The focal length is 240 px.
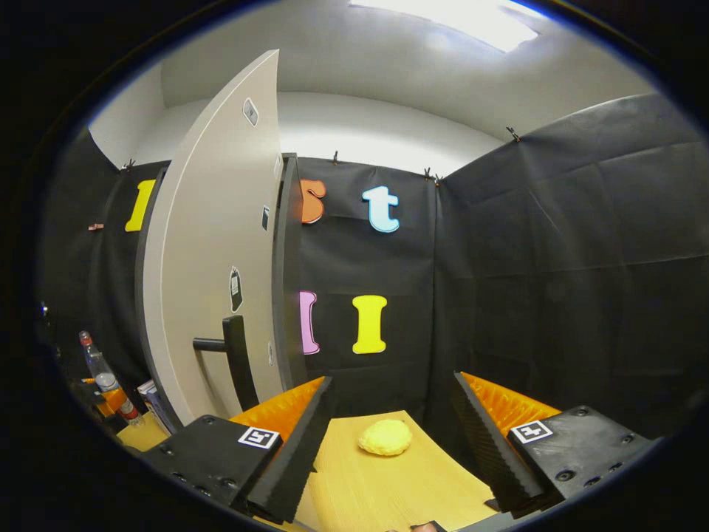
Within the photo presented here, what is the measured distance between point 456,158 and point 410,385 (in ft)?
1.676

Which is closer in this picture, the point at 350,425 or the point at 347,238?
the point at 350,425

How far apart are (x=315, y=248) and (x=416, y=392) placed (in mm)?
247

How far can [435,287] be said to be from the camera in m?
0.287

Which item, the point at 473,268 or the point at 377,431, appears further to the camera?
the point at 473,268

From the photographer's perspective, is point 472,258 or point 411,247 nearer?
point 472,258

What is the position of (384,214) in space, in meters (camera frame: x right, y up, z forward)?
(0.036, 0.073, 0.288)

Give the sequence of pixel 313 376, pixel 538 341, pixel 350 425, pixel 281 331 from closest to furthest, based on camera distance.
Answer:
pixel 281 331, pixel 538 341, pixel 350 425, pixel 313 376

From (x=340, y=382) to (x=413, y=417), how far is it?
5.13 inches

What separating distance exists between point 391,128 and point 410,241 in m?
0.309

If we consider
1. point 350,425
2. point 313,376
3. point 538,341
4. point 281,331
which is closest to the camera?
point 281,331

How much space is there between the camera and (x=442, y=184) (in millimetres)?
302

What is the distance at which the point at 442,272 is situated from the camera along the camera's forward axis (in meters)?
0.277

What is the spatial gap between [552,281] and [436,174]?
25.7cm

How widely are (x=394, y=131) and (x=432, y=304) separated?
392 millimetres

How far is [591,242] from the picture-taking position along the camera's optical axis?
0.103 meters

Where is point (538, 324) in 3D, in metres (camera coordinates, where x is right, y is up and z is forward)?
(0.147, -0.055, 0.144)

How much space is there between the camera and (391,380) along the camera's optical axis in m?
0.263

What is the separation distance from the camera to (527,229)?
16.3 centimetres

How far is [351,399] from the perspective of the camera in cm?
25.1

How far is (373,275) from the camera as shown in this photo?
27.6 cm

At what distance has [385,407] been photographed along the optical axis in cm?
25.7

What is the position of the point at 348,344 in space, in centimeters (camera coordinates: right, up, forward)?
(-0.9, -10.3, 26.0)
